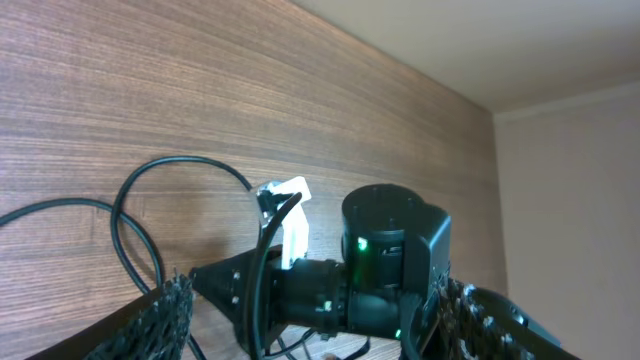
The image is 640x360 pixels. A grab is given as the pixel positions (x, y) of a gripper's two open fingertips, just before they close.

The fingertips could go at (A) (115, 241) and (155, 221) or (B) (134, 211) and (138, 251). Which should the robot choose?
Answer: A

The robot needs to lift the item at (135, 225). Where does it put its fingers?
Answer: [[126, 237], [148, 225]]

